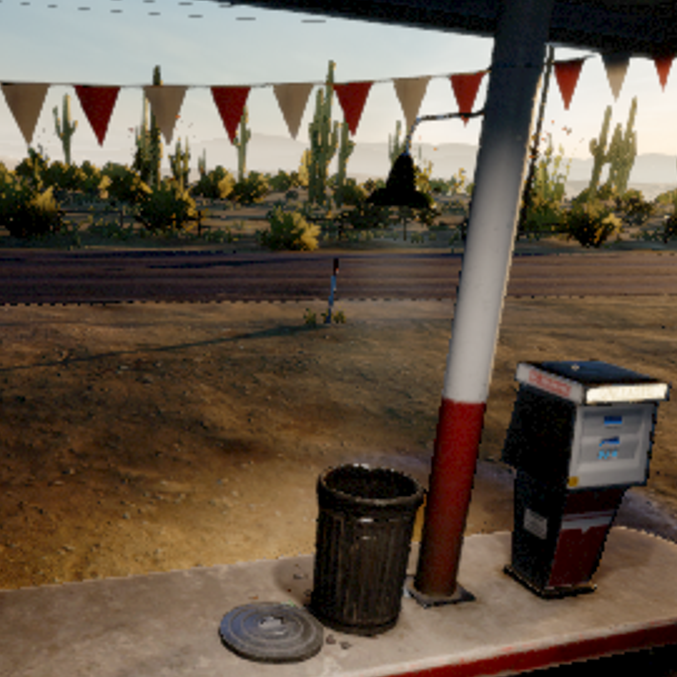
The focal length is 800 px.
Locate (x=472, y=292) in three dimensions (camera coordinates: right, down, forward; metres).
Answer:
(0.76, -0.23, 4.95)

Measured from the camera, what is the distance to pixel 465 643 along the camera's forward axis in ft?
15.8

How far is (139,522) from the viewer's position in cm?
638

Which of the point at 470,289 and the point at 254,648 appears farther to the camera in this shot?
the point at 470,289

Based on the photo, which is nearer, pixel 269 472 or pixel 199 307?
pixel 269 472

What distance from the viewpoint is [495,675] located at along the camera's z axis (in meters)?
4.80

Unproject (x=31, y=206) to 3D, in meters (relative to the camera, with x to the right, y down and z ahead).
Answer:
(-9.11, -3.78, 23.68)

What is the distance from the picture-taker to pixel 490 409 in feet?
33.7

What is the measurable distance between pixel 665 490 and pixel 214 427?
468 cm

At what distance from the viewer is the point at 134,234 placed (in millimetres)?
27295

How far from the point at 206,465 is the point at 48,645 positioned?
351 cm

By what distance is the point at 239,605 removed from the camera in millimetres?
4933

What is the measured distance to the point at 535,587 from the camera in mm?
5543

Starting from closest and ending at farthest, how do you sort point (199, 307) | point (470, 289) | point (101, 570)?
point (470, 289) < point (101, 570) < point (199, 307)

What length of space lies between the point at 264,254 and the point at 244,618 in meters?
20.0

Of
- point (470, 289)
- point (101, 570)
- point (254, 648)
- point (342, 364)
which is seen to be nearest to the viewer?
point (254, 648)

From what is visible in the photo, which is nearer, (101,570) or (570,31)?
(101,570)

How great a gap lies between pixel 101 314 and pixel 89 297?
1.32 metres

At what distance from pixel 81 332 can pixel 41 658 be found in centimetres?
846

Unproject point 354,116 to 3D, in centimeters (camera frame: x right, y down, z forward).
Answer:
(8, -169, 679)

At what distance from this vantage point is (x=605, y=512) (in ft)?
18.1

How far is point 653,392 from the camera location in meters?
5.34

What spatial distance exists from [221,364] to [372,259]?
13.7m
